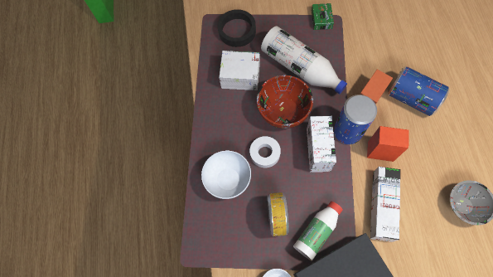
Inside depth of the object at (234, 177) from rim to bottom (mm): 41 millimeters
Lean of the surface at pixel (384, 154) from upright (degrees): 0°
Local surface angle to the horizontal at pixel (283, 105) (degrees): 0°
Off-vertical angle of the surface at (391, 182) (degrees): 90°
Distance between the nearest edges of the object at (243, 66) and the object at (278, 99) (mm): 21 millimeters
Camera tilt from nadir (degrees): 21°
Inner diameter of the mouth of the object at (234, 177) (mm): 100 millimeters
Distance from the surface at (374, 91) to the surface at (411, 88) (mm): 79 millimeters
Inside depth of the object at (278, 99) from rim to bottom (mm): 56 millimeters
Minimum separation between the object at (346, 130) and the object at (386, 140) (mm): 17 millimeters
